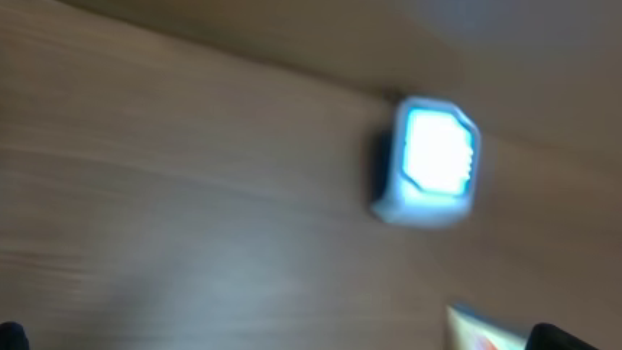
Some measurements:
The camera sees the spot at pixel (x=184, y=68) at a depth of 525 millimeters.
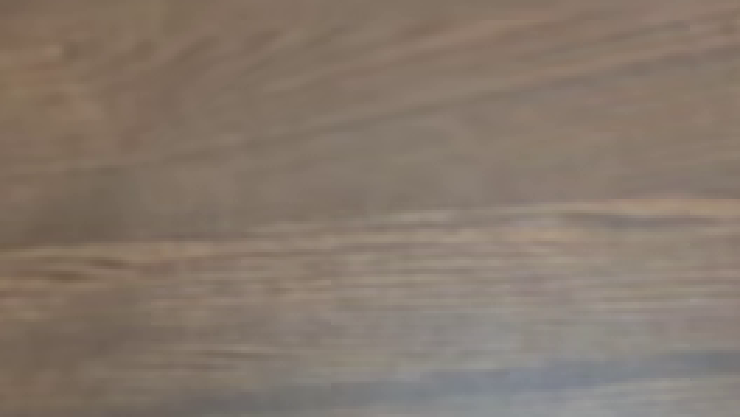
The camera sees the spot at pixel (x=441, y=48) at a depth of 438 millimeters.
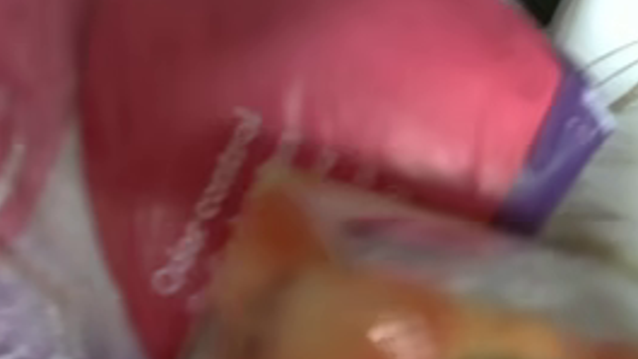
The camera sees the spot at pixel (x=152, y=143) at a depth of 81 millimeters.
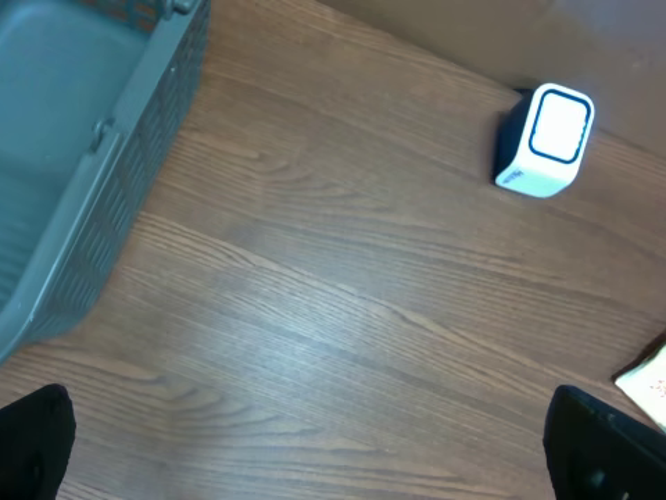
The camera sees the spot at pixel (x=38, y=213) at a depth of 448 millimeters.
